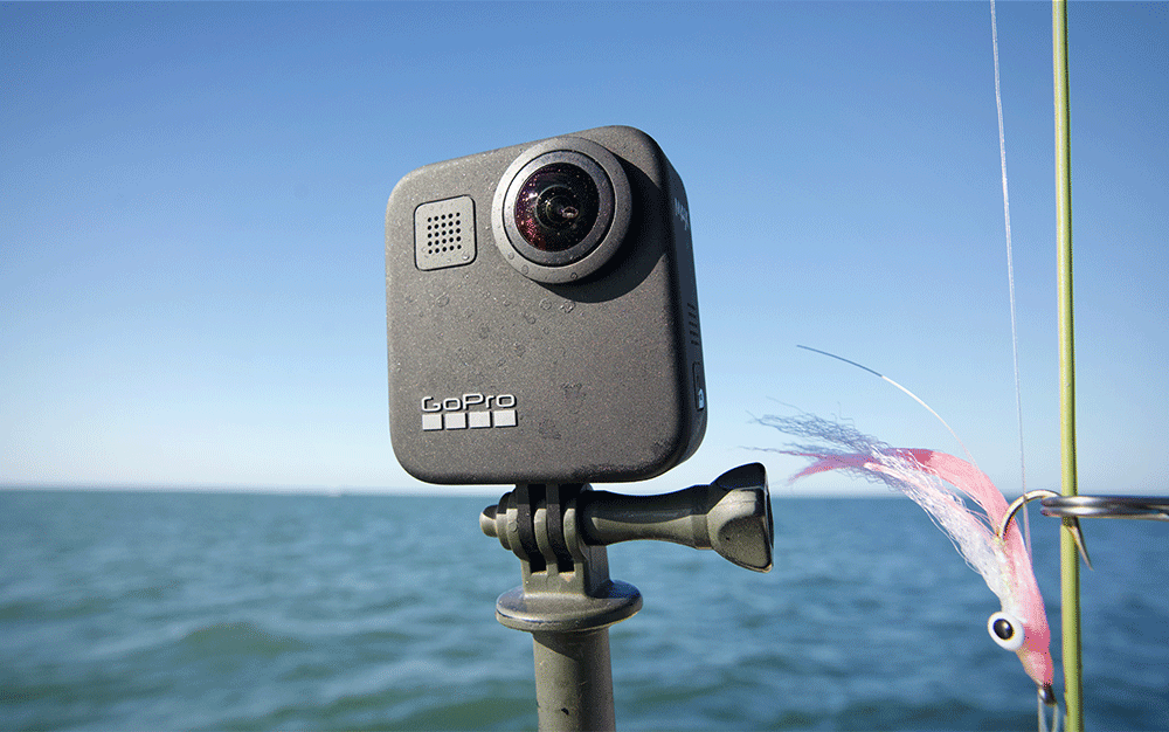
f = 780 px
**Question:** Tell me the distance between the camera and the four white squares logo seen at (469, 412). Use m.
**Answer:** about 0.159m

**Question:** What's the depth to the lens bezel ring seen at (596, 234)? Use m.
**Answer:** about 0.149m

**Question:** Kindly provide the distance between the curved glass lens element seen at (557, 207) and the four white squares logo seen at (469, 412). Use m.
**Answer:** about 0.045m

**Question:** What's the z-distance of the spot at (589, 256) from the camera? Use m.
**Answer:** about 0.148m

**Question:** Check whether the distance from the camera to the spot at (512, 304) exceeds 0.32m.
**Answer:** nope

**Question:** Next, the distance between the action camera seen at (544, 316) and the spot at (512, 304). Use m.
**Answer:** about 0.008m

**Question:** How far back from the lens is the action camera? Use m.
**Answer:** about 0.153m

